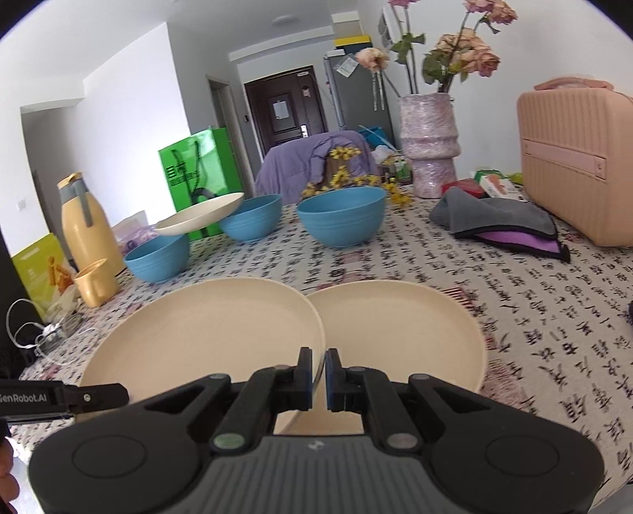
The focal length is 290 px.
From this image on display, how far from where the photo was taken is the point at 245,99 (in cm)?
404.7

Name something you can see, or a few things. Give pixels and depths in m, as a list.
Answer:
- dark entrance door [285, 110]: 4.213 m
- fridge [356, 95]: 2.583 m

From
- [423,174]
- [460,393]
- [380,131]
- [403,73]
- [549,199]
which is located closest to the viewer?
[460,393]

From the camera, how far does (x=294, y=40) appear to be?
3.327m

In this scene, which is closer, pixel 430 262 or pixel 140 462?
pixel 140 462

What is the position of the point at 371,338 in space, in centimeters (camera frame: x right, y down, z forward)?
(4.5, 4.4, 23.9)

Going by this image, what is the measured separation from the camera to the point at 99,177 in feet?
8.695

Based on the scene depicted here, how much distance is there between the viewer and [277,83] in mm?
3969

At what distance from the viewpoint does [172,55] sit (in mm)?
2009

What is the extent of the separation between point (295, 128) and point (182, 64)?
7.884 ft

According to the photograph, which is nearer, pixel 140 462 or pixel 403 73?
pixel 140 462

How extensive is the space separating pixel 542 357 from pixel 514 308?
70 millimetres

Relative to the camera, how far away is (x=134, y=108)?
7.423ft

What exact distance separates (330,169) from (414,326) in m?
1.156

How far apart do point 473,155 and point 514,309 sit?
44.40 inches

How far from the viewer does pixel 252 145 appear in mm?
4266

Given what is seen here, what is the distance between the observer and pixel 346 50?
2360mm

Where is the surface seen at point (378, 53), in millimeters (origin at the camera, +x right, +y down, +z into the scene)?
(135, -518, 494)
